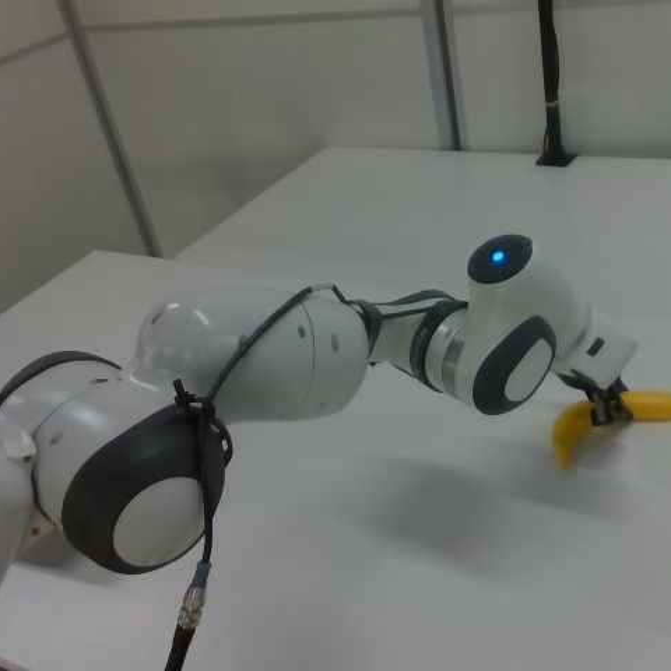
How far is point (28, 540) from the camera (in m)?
0.596
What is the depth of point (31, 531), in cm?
59.5
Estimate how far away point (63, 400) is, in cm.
60.0
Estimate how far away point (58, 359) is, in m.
0.656
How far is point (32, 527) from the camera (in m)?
0.595
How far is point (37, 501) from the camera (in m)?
0.611
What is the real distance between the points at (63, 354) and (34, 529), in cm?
14.2
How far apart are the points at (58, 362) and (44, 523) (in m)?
0.124
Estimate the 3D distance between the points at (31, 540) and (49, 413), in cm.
9.1
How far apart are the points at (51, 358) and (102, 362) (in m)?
0.039
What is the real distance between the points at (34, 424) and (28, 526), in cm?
7.1
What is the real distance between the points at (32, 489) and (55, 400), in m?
0.064
